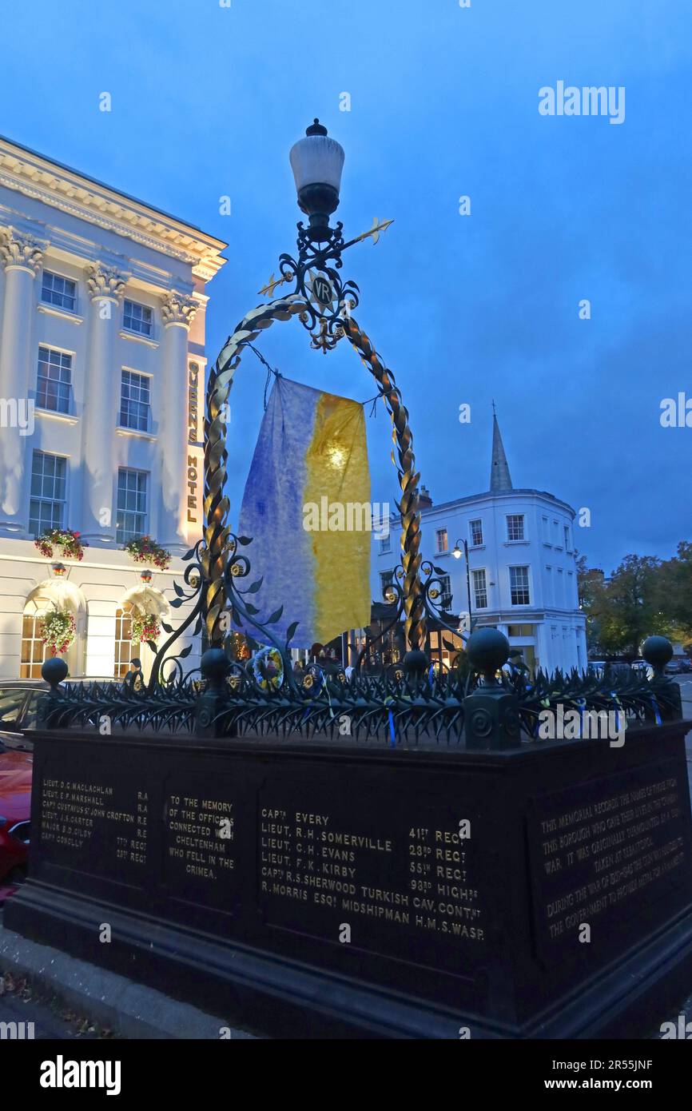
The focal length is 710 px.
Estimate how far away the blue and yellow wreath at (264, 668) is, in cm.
523.8
